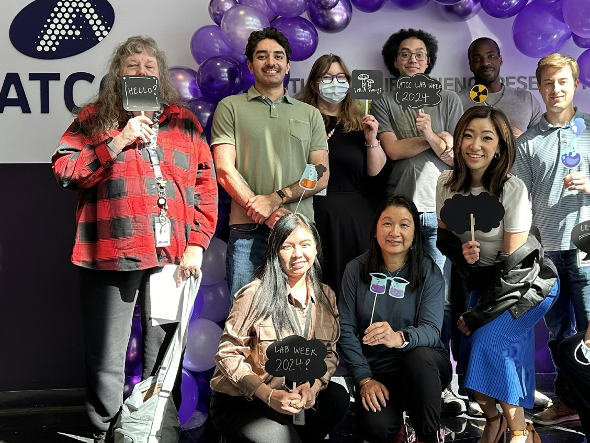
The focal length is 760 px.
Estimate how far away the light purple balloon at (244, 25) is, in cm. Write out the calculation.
Opposite edges: (259, 9), (227, 44)
True span ≈ 21.8 cm
Apparent span = sqrt((259 - 227)^2 + (44 - 9)^2) = 47 px
Depth = focal length * true span / apparent span = 760 * 21.8 / 47 = 352.5 cm
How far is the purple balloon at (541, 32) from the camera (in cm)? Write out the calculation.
Opposite edges: (512, 31), (571, 31)
True span ≈ 29.3 cm
Apparent span = 571 - 512 = 59 px
Depth = focal length * true span / apparent span = 760 * 29.3 / 59 = 377.4 cm
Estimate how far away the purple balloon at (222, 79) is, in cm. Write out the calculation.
Opposite edges: (196, 79), (243, 79)
True span ≈ 21.8 cm
Apparent span = 243 - 196 = 47 px
Depth = focal length * true span / apparent span = 760 * 21.8 / 47 = 352.5 cm
